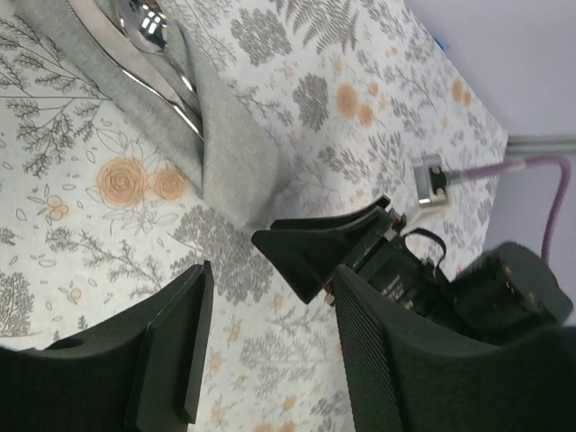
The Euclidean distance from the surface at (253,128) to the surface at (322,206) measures 145 millimetres.
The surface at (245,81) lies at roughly 374 millimetres from the camera.
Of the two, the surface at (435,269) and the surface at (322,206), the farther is the surface at (322,206).
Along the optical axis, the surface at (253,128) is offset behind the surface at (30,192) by 100 millimetres.
